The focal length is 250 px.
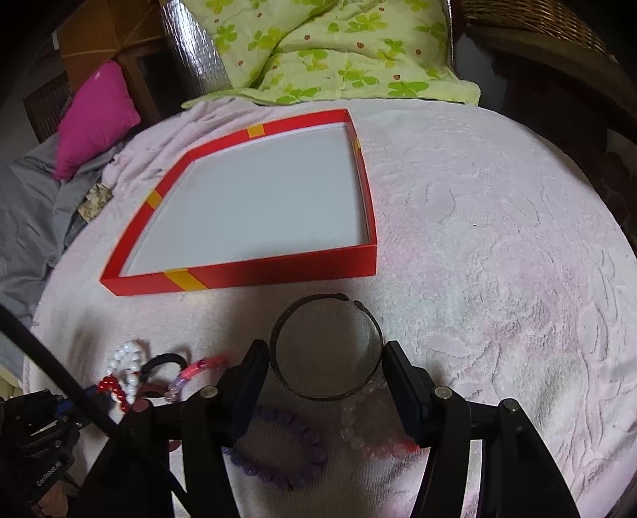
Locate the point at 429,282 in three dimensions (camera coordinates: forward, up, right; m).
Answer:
(0.151, -0.001, 0.070)

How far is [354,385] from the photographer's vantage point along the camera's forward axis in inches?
4.87

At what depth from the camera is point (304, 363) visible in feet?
0.44

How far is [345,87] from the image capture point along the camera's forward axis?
1.502 feet

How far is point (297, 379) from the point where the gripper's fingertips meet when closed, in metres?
0.02

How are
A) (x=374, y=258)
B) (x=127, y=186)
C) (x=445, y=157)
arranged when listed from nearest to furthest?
(x=374, y=258)
(x=445, y=157)
(x=127, y=186)

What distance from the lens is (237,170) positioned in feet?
0.89

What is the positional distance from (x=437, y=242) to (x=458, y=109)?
0.41 metres

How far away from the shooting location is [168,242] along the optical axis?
21.9 cm

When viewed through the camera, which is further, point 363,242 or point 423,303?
point 363,242

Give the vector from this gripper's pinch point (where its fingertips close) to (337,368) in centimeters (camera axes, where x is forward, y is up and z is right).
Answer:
(0.1, -1.2, 0.7)

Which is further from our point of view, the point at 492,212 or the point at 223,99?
the point at 223,99

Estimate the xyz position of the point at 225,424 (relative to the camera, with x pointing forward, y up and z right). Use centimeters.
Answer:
(6.5, -4.6, -3.2)

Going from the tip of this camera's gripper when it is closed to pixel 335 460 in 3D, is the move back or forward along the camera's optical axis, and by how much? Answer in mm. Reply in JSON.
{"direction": "back", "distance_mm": 27}

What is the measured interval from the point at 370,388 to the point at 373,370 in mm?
10

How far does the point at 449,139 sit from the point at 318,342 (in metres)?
0.32

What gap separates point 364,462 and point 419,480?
0.105 ft

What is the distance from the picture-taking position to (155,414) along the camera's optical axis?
0.06 meters

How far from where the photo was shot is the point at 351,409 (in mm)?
117

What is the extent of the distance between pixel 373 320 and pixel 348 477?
92mm

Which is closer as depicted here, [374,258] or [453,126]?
[374,258]

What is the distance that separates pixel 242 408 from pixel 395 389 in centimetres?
5.8

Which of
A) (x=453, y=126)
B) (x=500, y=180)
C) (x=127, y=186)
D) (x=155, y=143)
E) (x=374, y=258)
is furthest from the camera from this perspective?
(x=127, y=186)

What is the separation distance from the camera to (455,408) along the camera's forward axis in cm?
6.0

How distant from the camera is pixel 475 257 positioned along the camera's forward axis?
0.16m

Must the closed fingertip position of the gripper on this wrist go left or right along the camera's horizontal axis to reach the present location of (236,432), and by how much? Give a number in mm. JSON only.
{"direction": "left", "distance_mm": 30}

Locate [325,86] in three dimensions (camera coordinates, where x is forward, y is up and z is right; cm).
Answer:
(45.7, 47.3, 0.6)
